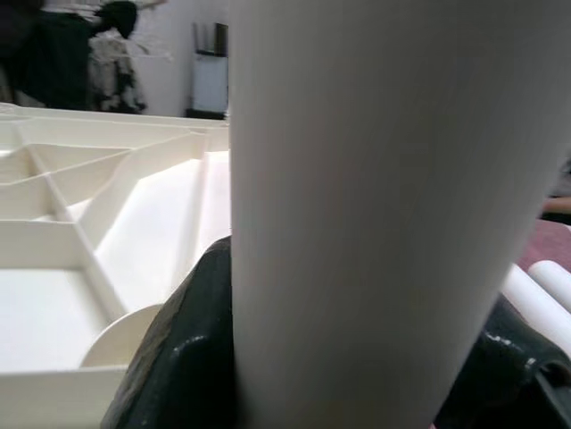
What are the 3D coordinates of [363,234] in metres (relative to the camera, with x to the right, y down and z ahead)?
(0.011, 0.004, 0.051)

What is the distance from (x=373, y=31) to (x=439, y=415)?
61 mm

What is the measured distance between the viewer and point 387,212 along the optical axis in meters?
0.049

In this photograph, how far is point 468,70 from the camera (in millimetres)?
42

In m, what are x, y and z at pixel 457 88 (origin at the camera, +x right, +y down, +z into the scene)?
(0.021, -0.014, 0.043)

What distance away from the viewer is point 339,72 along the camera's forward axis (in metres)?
0.044

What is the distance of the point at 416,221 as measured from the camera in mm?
50

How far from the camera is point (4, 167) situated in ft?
0.909

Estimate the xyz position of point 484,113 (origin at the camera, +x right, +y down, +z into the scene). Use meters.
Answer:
(0.025, -0.012, 0.044)

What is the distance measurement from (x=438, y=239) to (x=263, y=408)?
0.125 feet

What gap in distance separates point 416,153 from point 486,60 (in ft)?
0.043

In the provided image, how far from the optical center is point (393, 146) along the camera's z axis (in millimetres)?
46

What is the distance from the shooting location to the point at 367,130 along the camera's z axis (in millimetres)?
45

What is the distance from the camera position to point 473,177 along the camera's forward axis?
0.047 m

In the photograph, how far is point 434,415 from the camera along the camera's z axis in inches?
2.37
